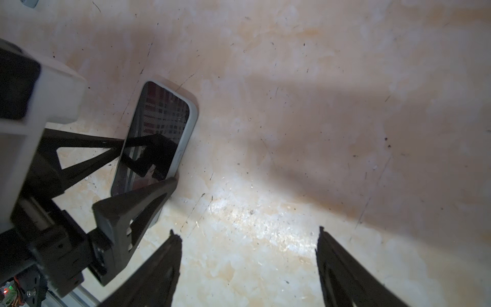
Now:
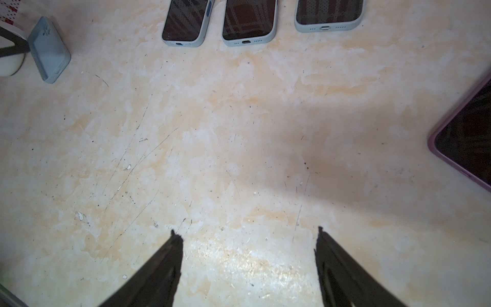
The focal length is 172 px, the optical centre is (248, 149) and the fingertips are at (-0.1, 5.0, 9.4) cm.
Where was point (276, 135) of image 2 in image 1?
[343, 92]
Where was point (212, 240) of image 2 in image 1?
[238, 224]
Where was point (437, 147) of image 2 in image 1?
out of view
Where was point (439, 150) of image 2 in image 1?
out of view
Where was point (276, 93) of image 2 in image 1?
[351, 21]
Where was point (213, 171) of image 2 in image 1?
[243, 137]
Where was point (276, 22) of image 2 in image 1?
out of view
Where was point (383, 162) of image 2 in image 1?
out of view
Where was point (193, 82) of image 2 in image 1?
[216, 4]
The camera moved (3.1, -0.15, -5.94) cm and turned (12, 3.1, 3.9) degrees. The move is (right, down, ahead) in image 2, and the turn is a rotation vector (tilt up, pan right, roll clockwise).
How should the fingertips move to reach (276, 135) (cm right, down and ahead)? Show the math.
In image 1: (343, 92)
Lens distortion: small
With the camera's turn undone = (343, 92) rotated by (-12, -3.1, -3.9) degrees = (324, 125)
Disparity in x = 324 - 276 = 48 px
Pixels from centre = 324 - 248 = 76 px
Depth = (focal length * move right - pixels from centre * move ahead) / disparity = (172 * 3.1 - 76 * (-5.94)) / 48 = (533.2 - (-451.44)) / 48 = 984.64 / 48 = 20.5 cm
Right of the camera = (x - centre x) * depth / focal length = (276 - 248) * 20.5 / 172 = 3.3 cm
Down from the camera = (y - centre y) * depth / focal length = (135 - 149) * 20.5 / 172 = -1.7 cm
From the fingertips = (right, down, depth) - fingertips = (3.3, -1.7, 20.5) - (-0.1, 5.0, 9.4) = (3.4, -6.7, 11.1) cm
Between the fingers? no
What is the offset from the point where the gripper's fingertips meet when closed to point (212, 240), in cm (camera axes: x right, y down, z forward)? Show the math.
In image 1: (238, 224)
Lens distortion: small
With the camera's turn undone = (238, 224) rotated by (-12, -3.1, -3.9) degrees = (234, 273)
Disparity in y = 273 - 240 = 33 px
Pixels from centre = 273 - 149 = 124 px
Depth = (focal length * move down - pixels from centre * move ahead) / disparity = (172 * (-0.15) - 124 * (-5.94)) / 33 = (-25.8 - (-736.56)) / 33 = 710.76 / 33 = 21.5 cm
Right of the camera ~ -4.5 cm
Down from the camera ~ 10.6 cm
From the fingertips = (right, down, depth) - fingertips = (-4.5, 10.6, 21.5) - (-0.1, 5.0, 9.4) = (-4.4, 5.6, 12.1) cm
Between the fingers? no
